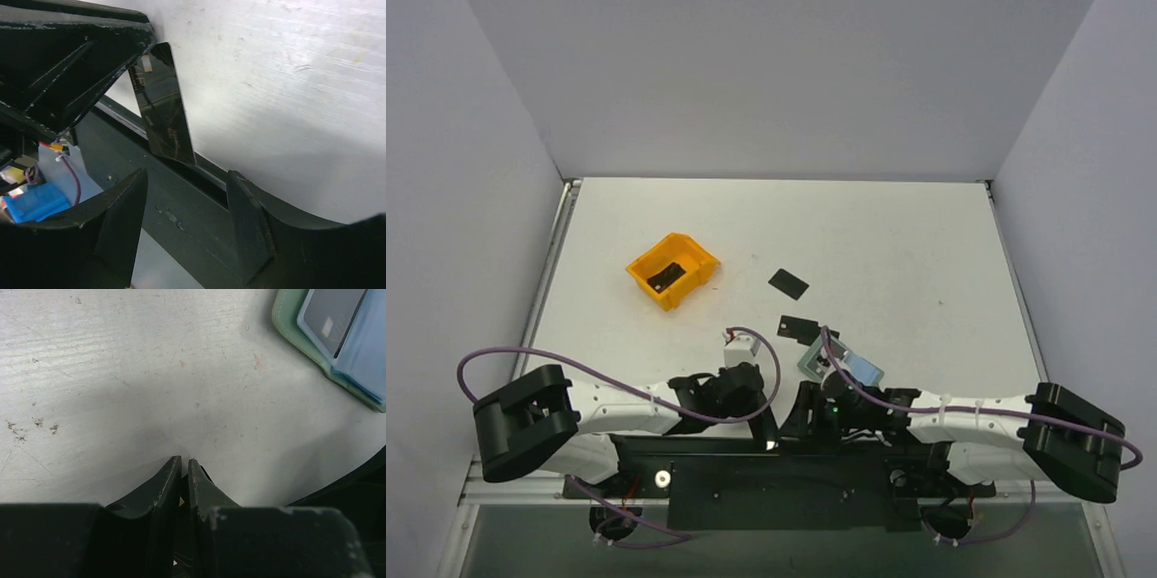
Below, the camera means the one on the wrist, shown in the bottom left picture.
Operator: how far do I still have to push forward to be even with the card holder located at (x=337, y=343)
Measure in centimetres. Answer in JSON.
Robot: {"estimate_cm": 7.6}
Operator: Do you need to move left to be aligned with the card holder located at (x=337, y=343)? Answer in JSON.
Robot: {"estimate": false}
